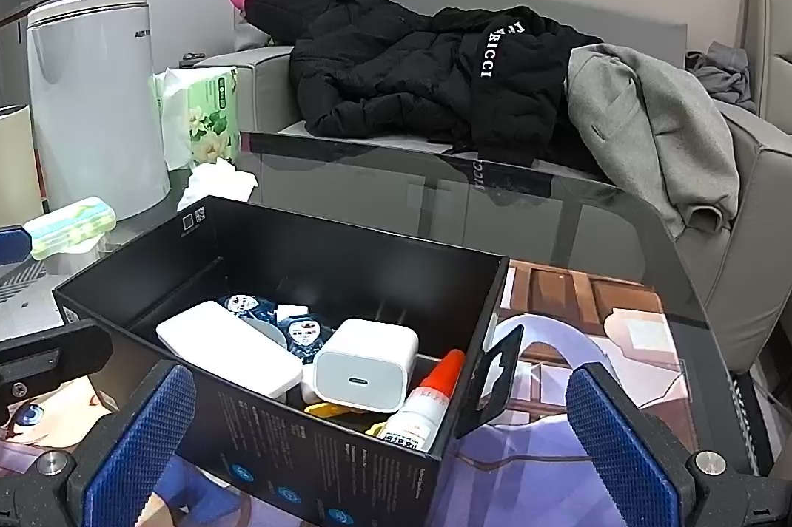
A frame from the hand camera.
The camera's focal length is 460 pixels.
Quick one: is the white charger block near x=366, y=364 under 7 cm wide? Yep
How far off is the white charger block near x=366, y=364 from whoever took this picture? 19.3 cm
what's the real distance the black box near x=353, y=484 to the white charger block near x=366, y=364 7.1 cm
